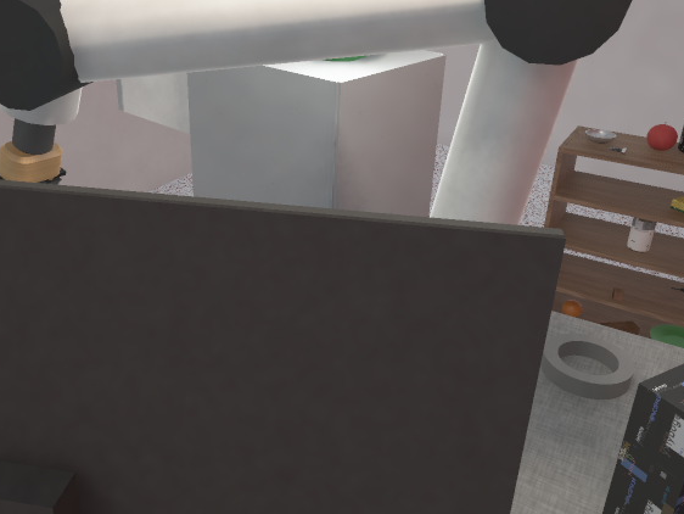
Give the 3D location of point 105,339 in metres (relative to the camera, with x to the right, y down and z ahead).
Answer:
(-0.116, 0.040, 0.332)

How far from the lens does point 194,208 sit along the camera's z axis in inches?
11.57

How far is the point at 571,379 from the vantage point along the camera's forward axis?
0.908 m

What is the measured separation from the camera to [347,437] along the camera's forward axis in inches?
13.42

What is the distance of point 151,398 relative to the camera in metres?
0.346

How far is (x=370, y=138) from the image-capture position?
844 mm

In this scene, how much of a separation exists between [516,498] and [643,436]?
0.153 meters

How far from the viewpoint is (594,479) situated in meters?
0.786

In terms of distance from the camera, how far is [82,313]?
0.327 metres

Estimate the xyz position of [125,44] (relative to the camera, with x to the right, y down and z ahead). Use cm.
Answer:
(-19.7, -19.4, 61.2)

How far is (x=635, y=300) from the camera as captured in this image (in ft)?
7.540

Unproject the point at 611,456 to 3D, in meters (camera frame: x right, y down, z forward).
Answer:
(0.304, 0.224, 0.820)

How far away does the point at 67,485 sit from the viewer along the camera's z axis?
36.8 cm
